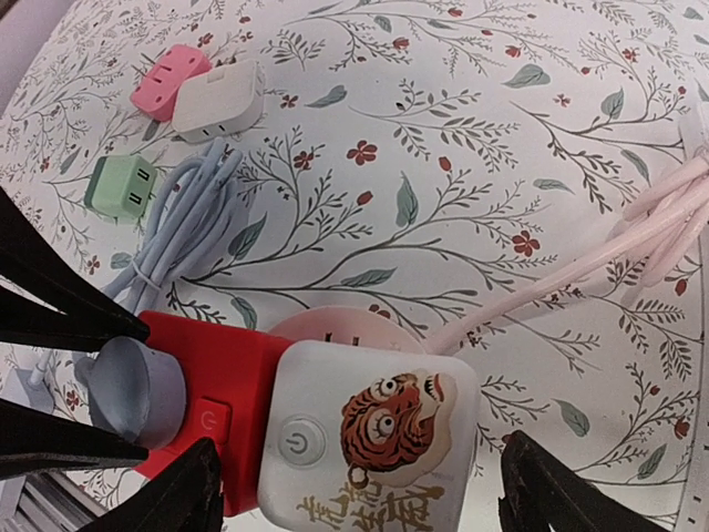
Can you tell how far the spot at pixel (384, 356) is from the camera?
Its depth is about 10 cm.
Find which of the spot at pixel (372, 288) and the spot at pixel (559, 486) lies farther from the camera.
The spot at pixel (372, 288) is the more distant one.
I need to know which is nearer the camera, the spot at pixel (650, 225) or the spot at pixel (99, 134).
The spot at pixel (650, 225).
